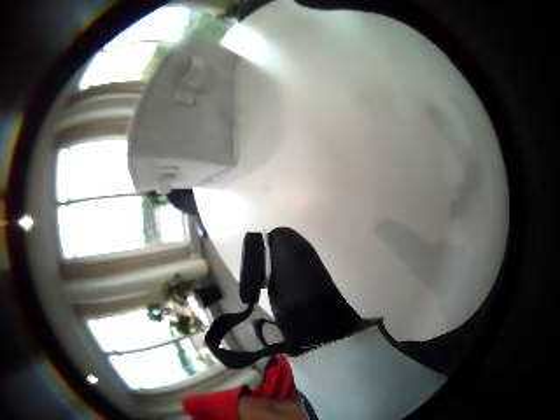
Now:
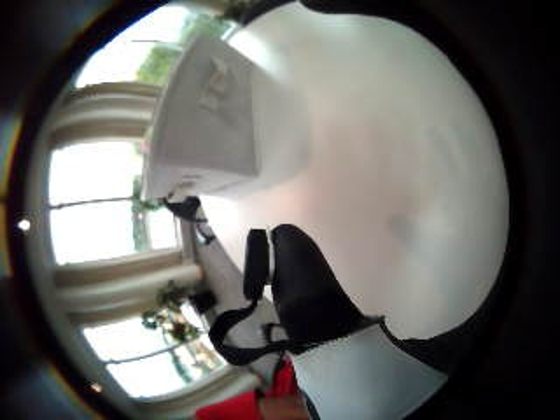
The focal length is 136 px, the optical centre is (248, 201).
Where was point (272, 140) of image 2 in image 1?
[249, 129]
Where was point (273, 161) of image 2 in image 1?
[250, 150]
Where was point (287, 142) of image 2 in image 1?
[262, 129]
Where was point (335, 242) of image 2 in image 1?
[308, 235]
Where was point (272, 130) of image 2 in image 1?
[249, 118]
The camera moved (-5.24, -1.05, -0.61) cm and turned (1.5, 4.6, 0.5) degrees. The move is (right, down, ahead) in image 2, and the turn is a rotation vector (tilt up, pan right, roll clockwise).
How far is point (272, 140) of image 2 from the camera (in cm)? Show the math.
Same point in image 1: (249, 129)
Lens distortion: too large to triangulate
Depth ~ 20.1 cm
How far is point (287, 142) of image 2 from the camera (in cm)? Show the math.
Same point in image 1: (262, 129)
Lens distortion: too large to triangulate
Depth ~ 18.4 cm
